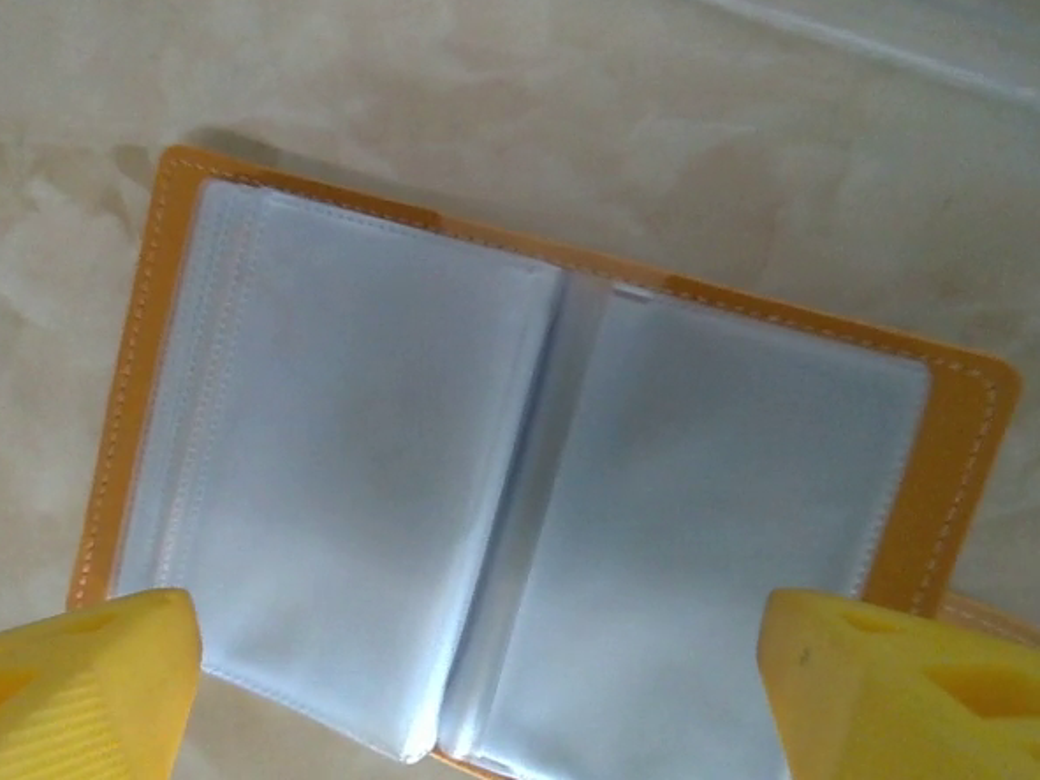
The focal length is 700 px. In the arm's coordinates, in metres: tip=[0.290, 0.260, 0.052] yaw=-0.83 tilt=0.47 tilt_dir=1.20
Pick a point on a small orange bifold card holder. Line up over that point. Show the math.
Small orange bifold card holder: at (356, 465)
Going straight down, the gripper lands at: (521, 553)
Gap right in the picture ≈ -0.030 m
Gap up in the picture ≈ 0.016 m
Picture right, in the arm's axes = (cos(yaw), sin(yaw)) = (cos(-0.83), sin(-0.83)) = (0.675, -0.738)
Picture up, in the arm's axes = (-sin(yaw), cos(yaw)) = (0.738, 0.675)
Move = gap right × picture right + gap up × picture up = -0.030 × (0.675, -0.738) + 0.016 × (0.738, 0.675) = (-0.008, 0.033) m
New position = tip + move = (0.290, 0.260) + (-0.008, 0.033) = (0.282, 0.293) m
Distance to move = √((-0.008)² + 0.033²) = 0.034 m
Lined up before moving (within 0.02 m)? 0.034 ≥ 0.02, so no
